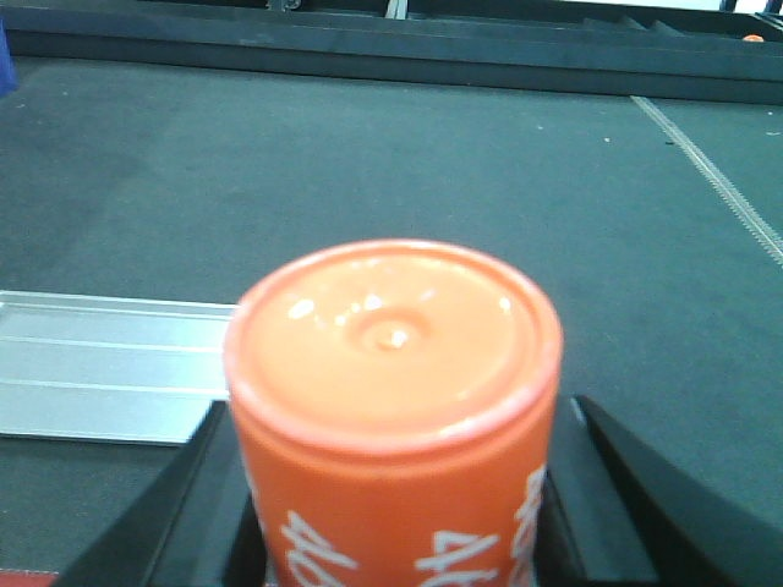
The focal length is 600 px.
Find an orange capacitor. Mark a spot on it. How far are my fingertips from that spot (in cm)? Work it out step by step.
Where the fingertips would meet: at (391, 422), depth ≈ 12.0 cm
Orange capacitor: at (394, 405), depth ≈ 7.2 cm
Ahead = object depth − fingertip depth = 7.2 − 12.0 = -4.8 cm
Right of the fingertips ≈ 0.0 cm
Down from the fingertips ≈ -1.4 cm
Total distance = √(ahead² + right² + down²) = √((-4.8)² + 0.0² + (-1.4)²) = 5.0 cm
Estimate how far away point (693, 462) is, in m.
0.400
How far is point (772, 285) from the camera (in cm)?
58.2
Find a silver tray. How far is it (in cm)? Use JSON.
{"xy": [111, 368], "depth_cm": 44.1}
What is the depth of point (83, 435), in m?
0.387
